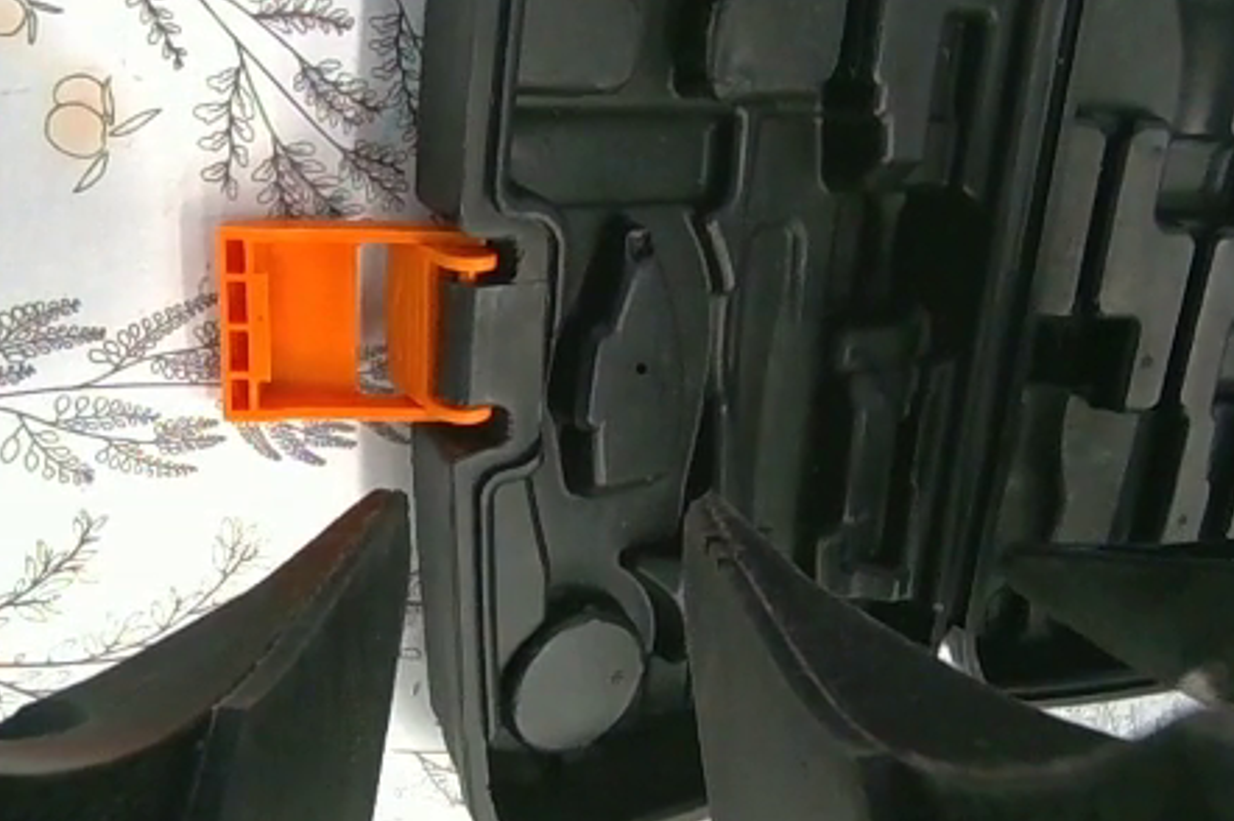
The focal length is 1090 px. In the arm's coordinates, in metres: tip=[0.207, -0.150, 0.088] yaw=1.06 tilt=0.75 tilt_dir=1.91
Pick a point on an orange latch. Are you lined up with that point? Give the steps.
Orange latch: pixel (291, 275)
Spot straight below the gripper: (349, 363)
Error right in the image ~ -0.009 m
Error up in the image ~ 0.019 m
Image right, in the arm's axes = (cos(yaw), sin(yaw)) = (cos(1.06), sin(1.06)) = (0.489, 0.872)
Image up, in the arm's axes = (-sin(yaw), cos(yaw)) = (-0.872, 0.489)
Move = error right * image right + error up * image up = -0.009 * (0.489, 0.872) + 0.019 * (-0.872, 0.489) = (-0.021, 0.001) m
Goal = tip + move = (0.207, -0.150) + (-0.021, 0.001) = (0.186, -0.149) m
Distance to move = sqrt((-0.021)**2 + 0.001**2) = 0.021 m
Lined up (within 0.02 m)? 0.021 >= 0.02, so no
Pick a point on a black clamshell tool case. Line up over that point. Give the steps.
Black clamshell tool case: pixel (942, 121)
Spot straight below the gripper: (349, 363)
Error right in the image ~ 0.133 m
Error up in the image ~ 0.040 m
Image right, in the arm's axes = (cos(yaw), sin(yaw)) = (cos(1.06), sin(1.06)) = (0.489, 0.872)
Image up, in the arm's axes = (-sin(yaw), cos(yaw)) = (-0.872, 0.489)
Move = error right * image right + error up * image up = 0.133 * (0.489, 0.872) + 0.040 * (-0.872, 0.489) = (0.030, 0.136) m
Goal = tip + move = (0.207, -0.150) + (0.030, 0.136) = (0.237, -0.014) m
Distance to move = sqrt(0.030**2 + 0.136**2) = 0.139 m
Lined up already (within 0.02 m)? 0.139 >= 0.02, so no
